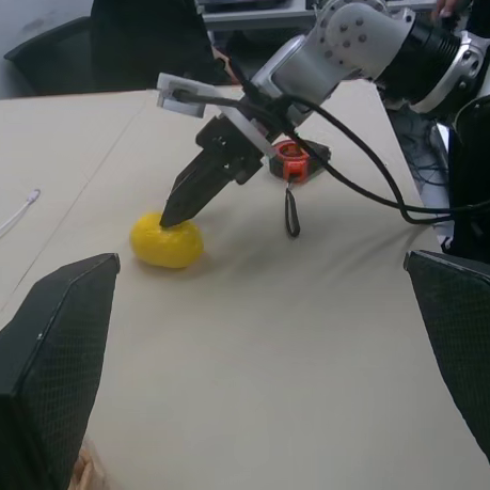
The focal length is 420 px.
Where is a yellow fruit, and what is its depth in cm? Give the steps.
Position in the image: (175, 247)
Opposite edges: (132, 233), (202, 251)
Size in the image = √((202 − 132)² + (251 − 233)²) = 72 px
Actual size ≈ 6.8 cm
Depth = focal length × actual size / size in the image = 420 × 6.8 / 72 = 39.7 cm
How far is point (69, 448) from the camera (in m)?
0.069
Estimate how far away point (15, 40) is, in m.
0.882
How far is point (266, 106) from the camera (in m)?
0.338
